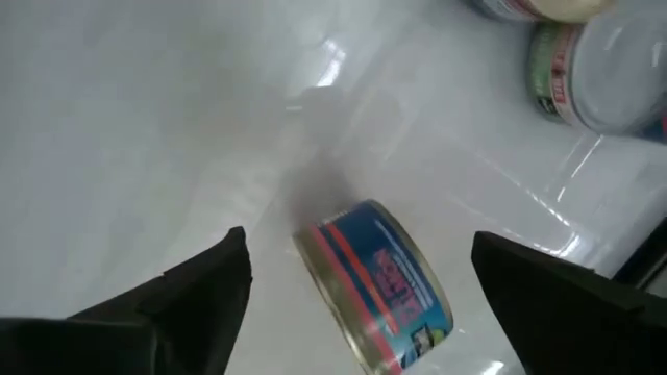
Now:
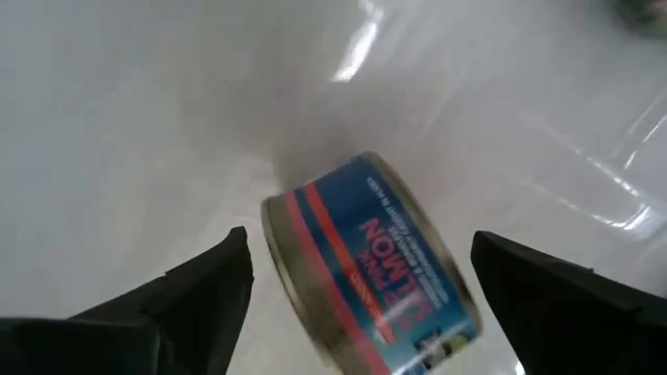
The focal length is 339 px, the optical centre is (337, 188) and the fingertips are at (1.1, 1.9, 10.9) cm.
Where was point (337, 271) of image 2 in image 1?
[359, 285]
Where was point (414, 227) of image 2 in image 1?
[409, 255]
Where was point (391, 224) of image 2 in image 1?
[394, 253]
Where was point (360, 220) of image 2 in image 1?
[373, 250]
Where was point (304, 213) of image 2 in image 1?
[331, 244]
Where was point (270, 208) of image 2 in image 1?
[303, 241]
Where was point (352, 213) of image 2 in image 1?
[367, 244]
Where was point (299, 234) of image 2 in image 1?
[329, 259]
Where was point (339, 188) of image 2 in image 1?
[355, 227]
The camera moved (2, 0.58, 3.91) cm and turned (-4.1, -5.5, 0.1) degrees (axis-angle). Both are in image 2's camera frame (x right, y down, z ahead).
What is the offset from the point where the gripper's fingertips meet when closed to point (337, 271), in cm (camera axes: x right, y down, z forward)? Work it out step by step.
Same point in image 1: (359, 285)
Lens distortion: small
With the camera's turn undone = (359, 285) rotated by (4.1, 5.5, -0.1) degrees = (391, 260)
Parallax in x = 391 − 337 = 54 px
Pixels from centre = 391 − 337 = 54 px
Depth = (focal length × move right − pixels from centre × move ahead) / parallax = (339 × 2 − 54 × 3.91) / 54 = (678 − 211.14) / 54 = 466.86 / 54 = 8.6 cm
Right of the camera = (x − centre x) × depth / focal length = (337 − 337) × 8.6 / 339 = 0.0 cm
Down from the camera = (y − centre y) × depth / focal length = (271 − 188) × 8.6 / 339 = 2.1 cm
Offset = (right, down, depth) − fingertips = (0.0, 2.1, 8.6) − (1.1, 1.9, 10.9) = (-1.1, 0.2, -2.3) cm
Between the fingers? yes
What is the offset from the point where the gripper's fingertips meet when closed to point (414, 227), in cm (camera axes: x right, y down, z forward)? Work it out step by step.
Same point in image 1: (409, 255)
Lens distortion: small
With the camera's turn undone = (409, 255) rotated by (4.1, 5.5, -0.1) degrees = (443, 231)
Parallax in x = 443 − 414 = 29 px
Pixels from centre = 443 − 337 = 106 px
Depth = (focal length × move right − pixels from centre × move ahead) / parallax = (339 × 2 − 106 × 3.91) / 29 = (678 − 414.46) / 29 = 263.54 / 29 = 9.1 cm
Right of the camera = (x − centre x) × depth / focal length = (414 − 337) × 9.1 / 339 = 2.1 cm
Down from the camera = (y − centre y) × depth / focal length = (227 − 188) × 9.1 / 339 = 1.0 cm
Offset = (right, down, depth) − fingertips = (2.1, 1.0, 9.1) − (1.1, 1.9, 10.9) = (1.0, -0.9, -1.8) cm
Between the fingers? maybe
